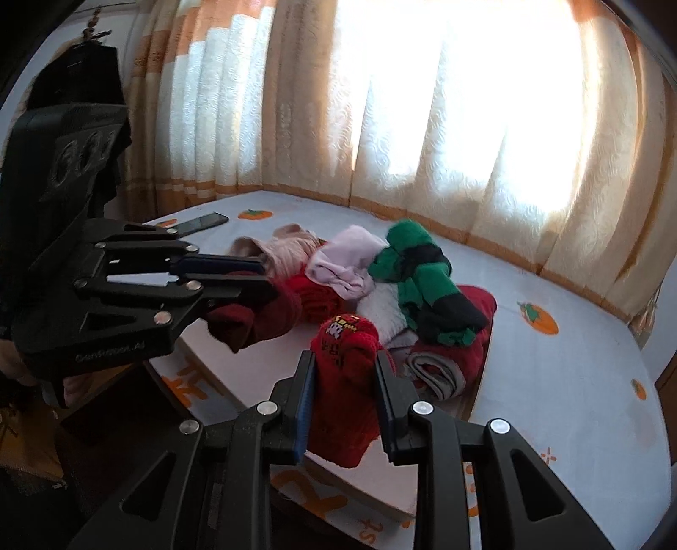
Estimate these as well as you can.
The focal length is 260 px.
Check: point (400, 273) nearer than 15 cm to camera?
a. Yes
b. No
b. No
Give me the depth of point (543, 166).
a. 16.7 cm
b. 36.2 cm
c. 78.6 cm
b. 36.2 cm
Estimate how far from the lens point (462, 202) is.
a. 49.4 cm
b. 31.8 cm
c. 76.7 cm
a. 49.4 cm
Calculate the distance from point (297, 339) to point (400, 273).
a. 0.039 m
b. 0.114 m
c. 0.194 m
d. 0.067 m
b. 0.114 m
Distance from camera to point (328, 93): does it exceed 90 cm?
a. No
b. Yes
a. No
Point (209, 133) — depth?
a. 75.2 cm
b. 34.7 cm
a. 75.2 cm
